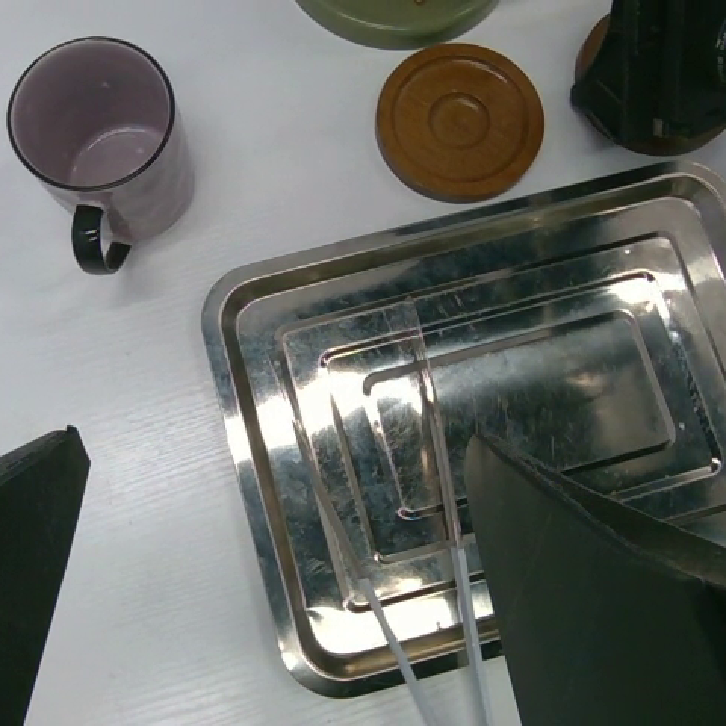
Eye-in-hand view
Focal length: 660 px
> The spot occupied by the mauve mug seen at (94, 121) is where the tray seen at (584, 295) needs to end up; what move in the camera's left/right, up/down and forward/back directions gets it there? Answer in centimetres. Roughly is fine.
30 to the left, 11 up, 1 back
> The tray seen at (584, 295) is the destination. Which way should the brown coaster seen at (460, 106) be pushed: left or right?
right
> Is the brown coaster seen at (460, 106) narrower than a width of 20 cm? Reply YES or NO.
YES
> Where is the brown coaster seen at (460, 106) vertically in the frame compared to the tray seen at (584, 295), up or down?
up
